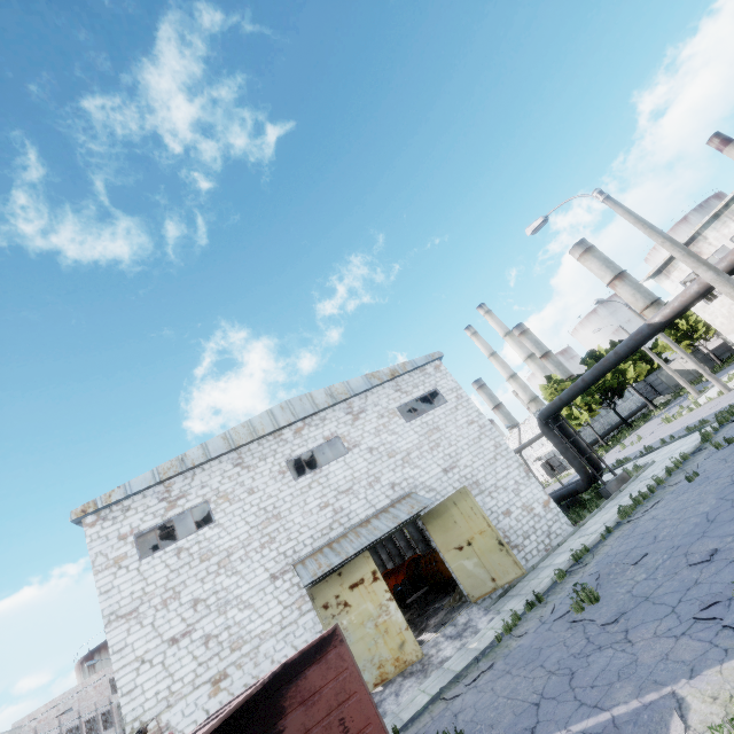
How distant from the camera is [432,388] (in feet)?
68.6

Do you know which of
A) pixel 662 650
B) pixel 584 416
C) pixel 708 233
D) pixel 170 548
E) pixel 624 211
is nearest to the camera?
pixel 662 650

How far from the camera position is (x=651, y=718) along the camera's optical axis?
16.9ft

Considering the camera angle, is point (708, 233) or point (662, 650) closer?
point (662, 650)

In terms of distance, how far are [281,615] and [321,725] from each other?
736cm

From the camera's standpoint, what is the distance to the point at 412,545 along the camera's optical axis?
3662 centimetres

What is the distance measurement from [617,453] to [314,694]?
33.9 m

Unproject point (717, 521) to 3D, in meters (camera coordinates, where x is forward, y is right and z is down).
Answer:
(9.40, 8.97, 3.95)

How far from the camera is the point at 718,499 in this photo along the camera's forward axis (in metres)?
10.6

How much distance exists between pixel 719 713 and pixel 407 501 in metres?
12.1

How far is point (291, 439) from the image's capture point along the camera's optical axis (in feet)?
58.4

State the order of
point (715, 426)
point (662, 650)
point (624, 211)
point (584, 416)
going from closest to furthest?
point (662, 650) → point (624, 211) → point (715, 426) → point (584, 416)

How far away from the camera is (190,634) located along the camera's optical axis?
42.9ft

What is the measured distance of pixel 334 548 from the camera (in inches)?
583

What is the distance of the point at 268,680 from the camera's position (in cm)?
753

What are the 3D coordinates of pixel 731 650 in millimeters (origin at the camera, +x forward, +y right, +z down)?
(5453, 5411, 4218)

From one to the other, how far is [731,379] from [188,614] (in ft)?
128

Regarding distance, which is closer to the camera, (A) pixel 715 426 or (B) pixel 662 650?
(B) pixel 662 650

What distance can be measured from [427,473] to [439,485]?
82 centimetres

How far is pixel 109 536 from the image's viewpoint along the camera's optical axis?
47.1 ft

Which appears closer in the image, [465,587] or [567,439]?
[465,587]

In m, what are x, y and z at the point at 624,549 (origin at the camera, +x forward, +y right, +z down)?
(11.51, 8.07, 5.74)

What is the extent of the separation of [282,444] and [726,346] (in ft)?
189
